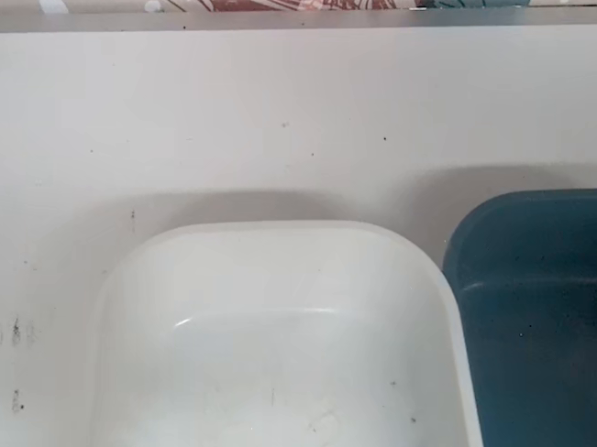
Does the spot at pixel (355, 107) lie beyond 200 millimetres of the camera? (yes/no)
Yes
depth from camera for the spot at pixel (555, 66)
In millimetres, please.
Approx. 460 millimetres
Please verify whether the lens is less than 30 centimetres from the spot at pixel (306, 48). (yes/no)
No
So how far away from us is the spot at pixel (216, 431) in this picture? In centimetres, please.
Approx. 30.3 centimetres
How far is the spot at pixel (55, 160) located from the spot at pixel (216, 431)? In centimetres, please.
Approx. 19.4 centimetres
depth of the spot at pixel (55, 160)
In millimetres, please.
Approx. 385 millimetres
